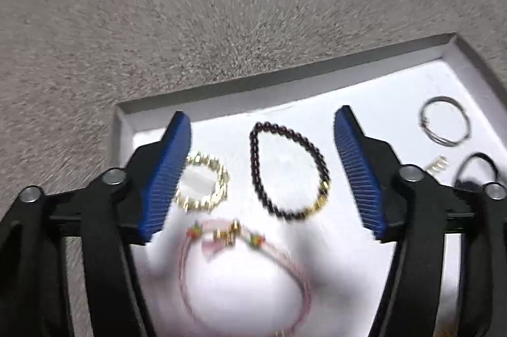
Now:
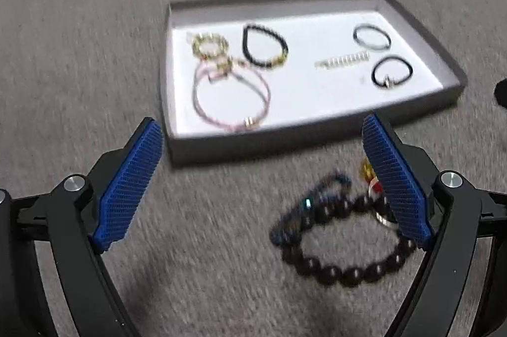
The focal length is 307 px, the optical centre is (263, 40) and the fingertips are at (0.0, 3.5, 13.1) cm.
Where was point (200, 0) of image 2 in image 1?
[174, 91]
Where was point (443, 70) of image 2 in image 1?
out of view
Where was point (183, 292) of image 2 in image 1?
out of view
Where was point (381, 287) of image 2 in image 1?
out of view
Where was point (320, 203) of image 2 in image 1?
out of view
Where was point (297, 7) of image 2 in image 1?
[333, 78]
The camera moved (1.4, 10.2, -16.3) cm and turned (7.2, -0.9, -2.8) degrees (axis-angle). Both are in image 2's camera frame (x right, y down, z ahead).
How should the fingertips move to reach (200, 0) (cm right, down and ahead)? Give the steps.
Same point in image 1: (174, 91)
Lens distortion: small
With the camera's turn undone = (174, 91) rotated by (-7.2, 0.9, 2.8) degrees = (173, 127)
Parallax in y = 127 - 0 = 127 px
Pixels from centre = 127 - 40 = 87 px
Depth = (focal length * move down - pixels from centre * move ahead) / parallax = (307 * 10.2 - 87 * (-16.3)) / 127 = (3131.4 - (-1418.1)) / 127 = 4549.5 / 127 = 35.8 cm
Right of the camera: about -7.5 cm
Down from the camera: about -4.7 cm
From the fingertips = (right, down, depth) - fingertips = (-7.5, -4.7, 35.8) - (0.0, 3.5, 13.1) = (-7.5, -8.2, 22.7) cm
Would closing now pinch that exact spot? no
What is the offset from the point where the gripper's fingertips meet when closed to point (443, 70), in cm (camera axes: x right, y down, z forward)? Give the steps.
Same point in image 1: out of view, so can't triangulate
Depth by eye: about 30.6 cm
Right of the camera: about 20.5 cm
Down from the camera: about 3.4 cm
From the fingertips = (right, down, depth) - fingertips = (20.5, 3.4, 30.6) - (0.0, 3.5, 13.1) = (20.5, -0.1, 17.5) cm
Would closing now pinch that exact spot? no
